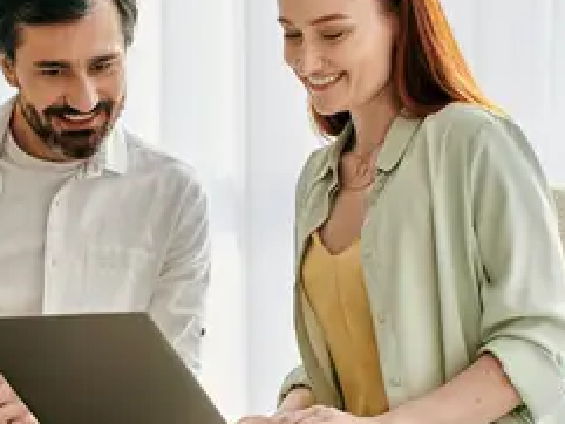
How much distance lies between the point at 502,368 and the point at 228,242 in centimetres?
164

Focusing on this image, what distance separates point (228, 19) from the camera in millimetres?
3163

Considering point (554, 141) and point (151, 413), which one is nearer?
point (151, 413)

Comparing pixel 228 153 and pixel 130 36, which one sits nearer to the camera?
pixel 130 36

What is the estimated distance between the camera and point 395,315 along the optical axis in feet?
5.31

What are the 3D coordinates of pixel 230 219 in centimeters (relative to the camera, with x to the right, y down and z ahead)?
(-10, 1, 317)

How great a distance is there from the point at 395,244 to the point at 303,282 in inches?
7.1

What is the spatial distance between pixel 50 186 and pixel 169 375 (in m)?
0.80

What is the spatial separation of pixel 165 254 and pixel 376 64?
505 millimetres

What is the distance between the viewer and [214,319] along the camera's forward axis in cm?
314

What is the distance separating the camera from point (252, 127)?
298 centimetres

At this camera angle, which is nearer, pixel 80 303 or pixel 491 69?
pixel 80 303

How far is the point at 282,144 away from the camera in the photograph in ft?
9.66

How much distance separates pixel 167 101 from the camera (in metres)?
3.25

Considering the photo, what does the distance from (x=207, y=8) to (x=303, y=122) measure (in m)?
0.40

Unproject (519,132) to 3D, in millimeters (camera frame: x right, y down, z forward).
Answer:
(238, -80, 1648)

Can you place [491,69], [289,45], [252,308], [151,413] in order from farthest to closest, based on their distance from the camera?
[252,308], [491,69], [289,45], [151,413]

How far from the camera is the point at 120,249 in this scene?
206 cm

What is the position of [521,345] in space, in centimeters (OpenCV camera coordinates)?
(23, 13, 155)

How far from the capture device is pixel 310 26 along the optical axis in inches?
66.4

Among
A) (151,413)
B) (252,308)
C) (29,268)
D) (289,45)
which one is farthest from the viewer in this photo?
(252,308)

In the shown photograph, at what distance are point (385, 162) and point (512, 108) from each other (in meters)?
0.83

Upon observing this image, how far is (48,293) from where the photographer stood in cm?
204
